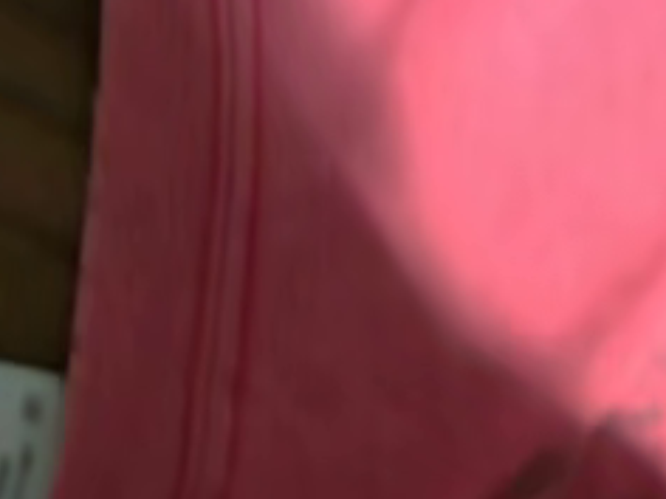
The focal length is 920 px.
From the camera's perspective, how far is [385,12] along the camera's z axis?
0.16 m

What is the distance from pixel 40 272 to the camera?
12.8 cm

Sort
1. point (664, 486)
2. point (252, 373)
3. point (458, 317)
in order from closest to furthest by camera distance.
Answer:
point (252, 373), point (458, 317), point (664, 486)

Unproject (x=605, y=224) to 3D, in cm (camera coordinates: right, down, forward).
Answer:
(5.6, -0.5, 18.1)

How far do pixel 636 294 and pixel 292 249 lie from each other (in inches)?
3.13

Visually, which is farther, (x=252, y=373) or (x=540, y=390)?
(x=540, y=390)

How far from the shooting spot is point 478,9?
0.547 feet

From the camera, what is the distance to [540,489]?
0.553 ft

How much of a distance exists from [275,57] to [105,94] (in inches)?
1.03

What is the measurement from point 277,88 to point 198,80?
1.3 centimetres

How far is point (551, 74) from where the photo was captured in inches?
6.94

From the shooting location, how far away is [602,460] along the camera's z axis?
0.580 ft

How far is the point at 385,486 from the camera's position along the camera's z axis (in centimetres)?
15.1

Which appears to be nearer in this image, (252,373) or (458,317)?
(252,373)

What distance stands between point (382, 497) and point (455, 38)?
8.1cm

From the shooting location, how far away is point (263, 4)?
0.14m

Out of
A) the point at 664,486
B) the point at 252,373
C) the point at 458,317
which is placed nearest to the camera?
the point at 252,373

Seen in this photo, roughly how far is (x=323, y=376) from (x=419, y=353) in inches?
0.75

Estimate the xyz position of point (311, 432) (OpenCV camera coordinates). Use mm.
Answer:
(-3, 29, 145)

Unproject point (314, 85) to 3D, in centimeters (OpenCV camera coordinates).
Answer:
(-0.2, -2.6, 14.9)

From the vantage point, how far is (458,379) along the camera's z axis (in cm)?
16.1

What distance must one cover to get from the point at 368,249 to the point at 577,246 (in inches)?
1.91
